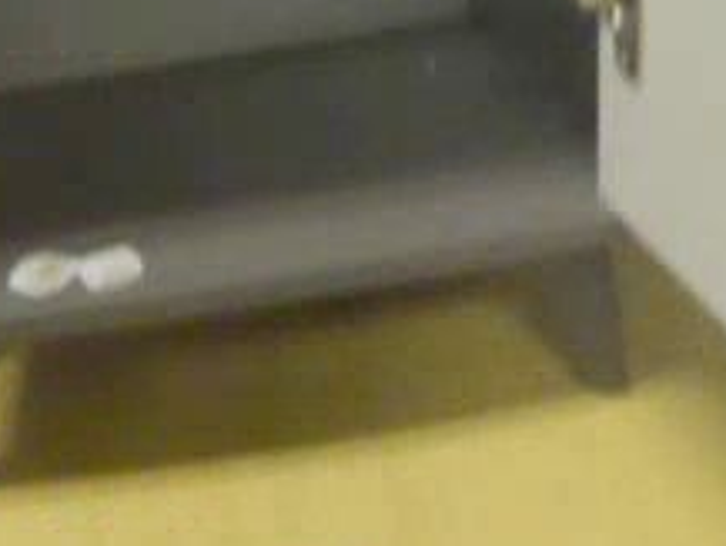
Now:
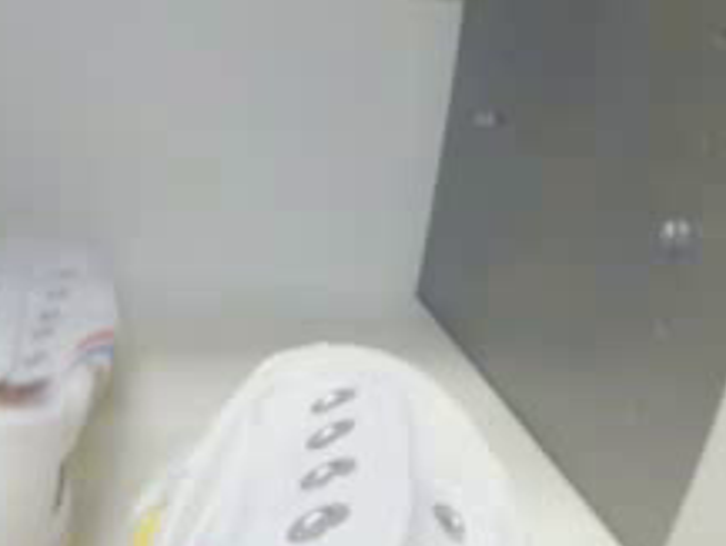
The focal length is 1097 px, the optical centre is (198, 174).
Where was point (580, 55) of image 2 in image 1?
out of view
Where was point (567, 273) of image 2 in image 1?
out of view
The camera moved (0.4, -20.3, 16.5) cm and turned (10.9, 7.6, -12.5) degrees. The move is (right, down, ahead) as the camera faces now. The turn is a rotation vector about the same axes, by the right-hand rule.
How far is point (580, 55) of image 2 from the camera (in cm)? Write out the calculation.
Match in image 1: out of view, so can't triangulate
Estimated depth ≈ 36.1 cm
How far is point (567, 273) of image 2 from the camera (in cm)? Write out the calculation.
Match in image 1: out of view, so can't triangulate
Estimated depth ≈ 35.5 cm
